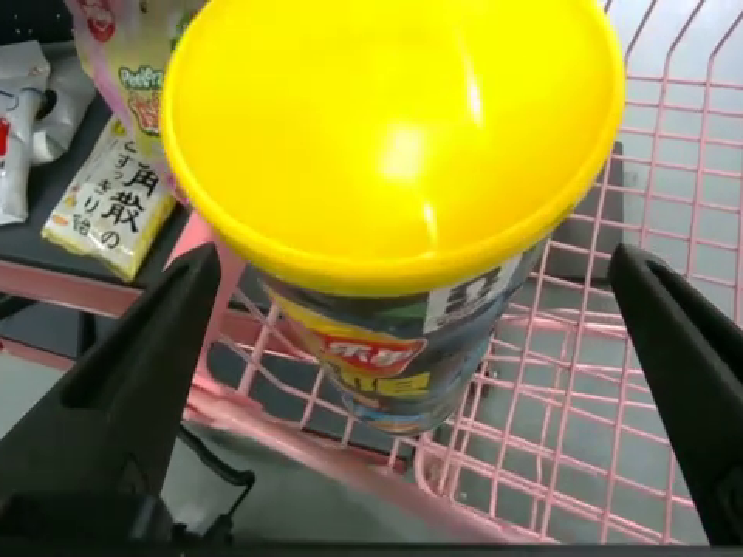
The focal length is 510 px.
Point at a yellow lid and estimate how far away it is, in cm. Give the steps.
Location: (390, 129)
Opposite edges: (166, 147), (609, 147)
Span in the image = 609 - 166 = 443 px
True span ≈ 6.1 cm
Depth = focal length × true span / span in the image = 510 × 6.1 / 443 = 7.0 cm
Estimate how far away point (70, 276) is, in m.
0.491
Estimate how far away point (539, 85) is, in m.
0.069
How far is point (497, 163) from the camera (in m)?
0.067
